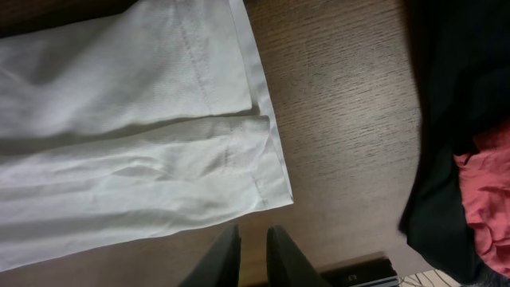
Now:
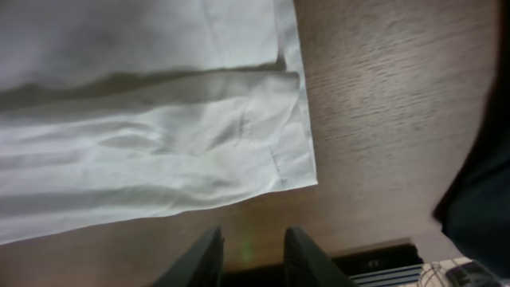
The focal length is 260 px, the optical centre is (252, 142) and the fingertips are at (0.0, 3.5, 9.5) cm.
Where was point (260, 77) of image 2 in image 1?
[239, 120]
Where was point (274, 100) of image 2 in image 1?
[251, 137]
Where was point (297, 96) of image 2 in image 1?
[269, 133]
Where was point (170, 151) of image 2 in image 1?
[169, 178]
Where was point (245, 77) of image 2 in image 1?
[227, 121]
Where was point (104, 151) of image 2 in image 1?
[115, 180]
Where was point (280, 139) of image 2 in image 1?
[259, 167]
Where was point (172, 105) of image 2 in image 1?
[172, 143]
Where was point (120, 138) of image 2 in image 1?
[131, 168]
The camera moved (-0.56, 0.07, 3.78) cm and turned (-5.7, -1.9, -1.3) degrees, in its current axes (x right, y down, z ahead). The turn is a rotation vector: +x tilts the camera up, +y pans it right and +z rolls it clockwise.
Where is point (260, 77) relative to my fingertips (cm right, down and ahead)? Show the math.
In image 1: (239, 120)
Lens distortion: small
Without the rotation = (239, 120) rotated by (5.7, 1.9, 1.3) degrees = (248, 93)
Disparity in y = 93 − 77 = 16 px
Pixels from centre = 93 − 142 = -49 px
Depth = (focal length × move down − pixels from centre × move ahead) / disparity = (260 × 0.07 − (-49) × 3.78) / 16 = (18.2 − (-185.22)) / 16 = 203.42 / 16 = 12.7 cm
Right of the camera = (x − centre x) × depth / focal length = (260 − 252) × 12.7 / 260 = 0.4 cm
Down from the camera = (y − centre y) × depth / focal length = (77 − 142) × 12.7 / 260 = -3.2 cm
From the fingertips = (right, down, depth) − fingertips = (0.4, -3.2, 12.7) − (0.0, 3.5, 9.5) = (0.4, -6.7, 3.2) cm
If I closed now, would that point be between the fingertips? no
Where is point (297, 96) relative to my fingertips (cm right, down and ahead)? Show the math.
In image 1: (269, 133)
Lens distortion: small
Without the rotation = (269, 133) rotated by (5.7, 1.9, 1.3) degrees = (278, 107)
Disparity in x = 278 − 297 = -19 px
Pixels from centre = 278 − 252 = 26 px
Depth = (focal length × move right − pixels from centre × move ahead) / disparity = (260 × (-0.56) − 26 × 3.78) / (-19) = (-145.6 − 98.28) / (-19) = -243.88 / (-19) = 12.8 cm
Right of the camera = (x − centre x) × depth / focal length = (297 − 252) × 12.8 / 260 = 2.2 cm
Down from the camera = (y − centre y) × depth / focal length = (96 − 142) × 12.8 / 260 = -2.3 cm
From the fingertips = (right, down, depth) − fingertips = (2.2, -2.3, 12.8) − (0.0, 3.5, 9.5) = (2.2, -5.8, 3.3) cm
If I closed now, would that point be between the fingertips? no
